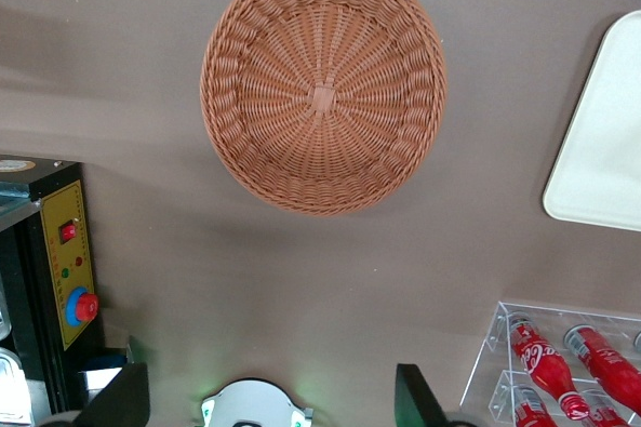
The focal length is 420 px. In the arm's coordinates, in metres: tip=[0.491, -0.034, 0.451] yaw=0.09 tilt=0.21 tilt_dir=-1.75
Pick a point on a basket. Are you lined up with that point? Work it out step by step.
Basket: pixel (323, 76)
Spot straight below the gripper: (314, 157)
Offset right in the picture ≈ 0.012 m
Offset up in the picture ≈ 0.103 m
Picture right, in the arm's axes = (cos(yaw), sin(yaw)) = (cos(0.09), sin(0.09)) = (0.996, 0.090)
Picture up, in the arm's axes = (-sin(yaw), cos(yaw)) = (-0.090, 0.996)
Move = offset right · picture right + offset up · picture up = 0.012 · (0.996, 0.090) + 0.103 · (-0.090, 0.996) = (0.003, 0.104) m
Target = tip + move = (0.491, -0.034) + (0.003, 0.104) = (0.494, 0.070) m
Length of the move = √(0.003² + 0.104²) = 0.104 m
Lined up (within 0.02 m)? 0.104 ≥ 0.02, so no
